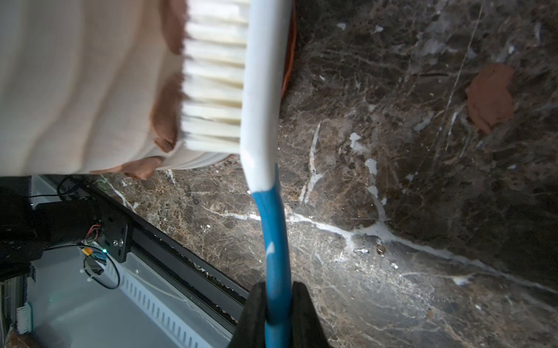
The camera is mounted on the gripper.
Question: What's the range from the camera to the point at (151, 309)? Round it.
Answer: About 28 cm from the camera.

Question: the depth at the point at (504, 323)? Round it.
Answer: About 13 cm.

Question: what is distance between the point at (208, 39) and the point at (366, 318)
Round it.
Answer: I'd say 21 cm.

Question: From this vantage point, how far off is the point at (399, 300)? Round it.
Answer: Somewhere near 16 cm.

Question: How far does the camera sit from the point at (208, 39)? Round it.
Answer: 7 cm, roughly.

